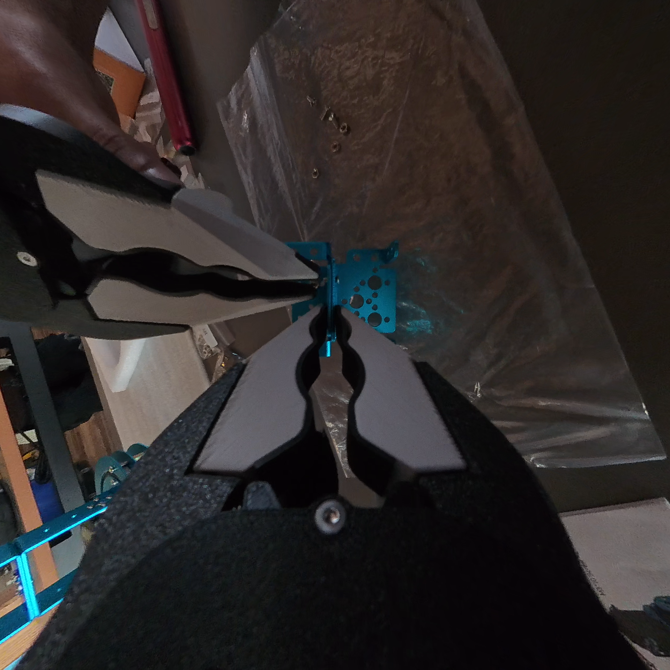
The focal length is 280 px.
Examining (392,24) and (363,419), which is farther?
(392,24)

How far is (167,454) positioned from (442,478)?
0.063 m

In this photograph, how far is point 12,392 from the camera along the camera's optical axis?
888mm

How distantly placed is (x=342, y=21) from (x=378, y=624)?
25.9 cm

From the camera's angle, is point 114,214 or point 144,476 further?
point 114,214

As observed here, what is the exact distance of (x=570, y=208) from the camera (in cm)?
12.6

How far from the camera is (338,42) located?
169 mm

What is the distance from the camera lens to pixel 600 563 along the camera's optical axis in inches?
5.50

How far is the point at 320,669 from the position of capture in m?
0.036

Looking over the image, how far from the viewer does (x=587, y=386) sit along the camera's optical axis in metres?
0.132

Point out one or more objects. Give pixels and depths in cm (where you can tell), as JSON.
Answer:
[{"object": "clear plastic bag", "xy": [471, 217]}, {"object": "dark tabletop", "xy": [598, 109], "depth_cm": 11.7}, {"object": "blue perforated metal bracket", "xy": [370, 293], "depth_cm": 16.2}]

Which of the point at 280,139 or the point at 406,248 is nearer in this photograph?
the point at 406,248

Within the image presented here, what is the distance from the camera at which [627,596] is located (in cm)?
13.6

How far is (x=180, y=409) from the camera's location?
33.1cm

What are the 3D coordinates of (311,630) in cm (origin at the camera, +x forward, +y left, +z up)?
(3.9, 0.3, -4.1)

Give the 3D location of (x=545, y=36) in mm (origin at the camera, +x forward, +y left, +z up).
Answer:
(122, -91, 129)

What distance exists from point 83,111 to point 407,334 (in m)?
0.183

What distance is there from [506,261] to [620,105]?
69mm
